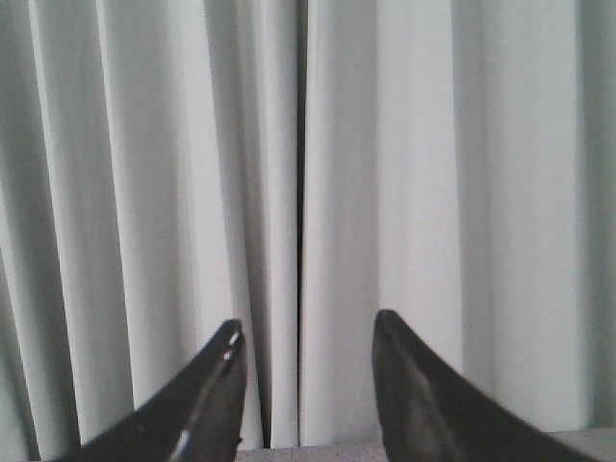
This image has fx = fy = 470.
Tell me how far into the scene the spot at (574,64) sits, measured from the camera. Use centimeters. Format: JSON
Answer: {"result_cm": 63.0}
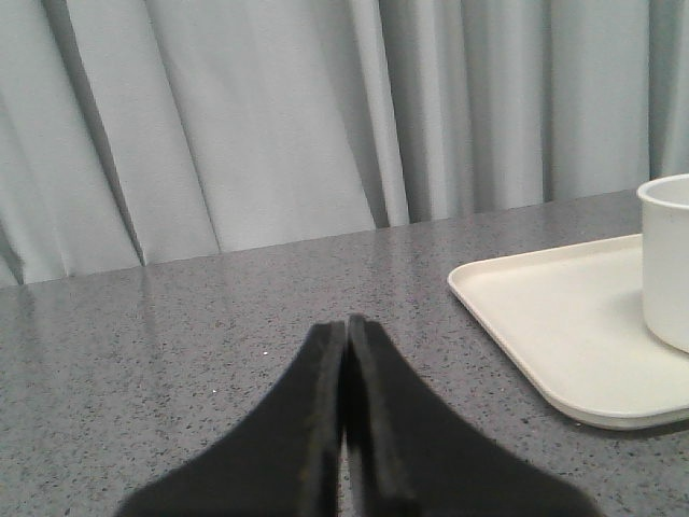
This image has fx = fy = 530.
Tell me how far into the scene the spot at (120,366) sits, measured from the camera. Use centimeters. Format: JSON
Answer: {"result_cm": 38.4}
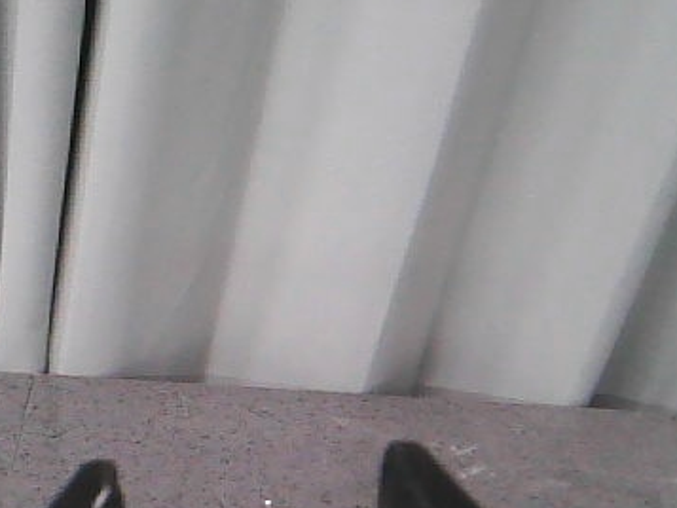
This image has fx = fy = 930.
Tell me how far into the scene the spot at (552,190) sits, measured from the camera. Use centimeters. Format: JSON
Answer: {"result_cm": 67.0}
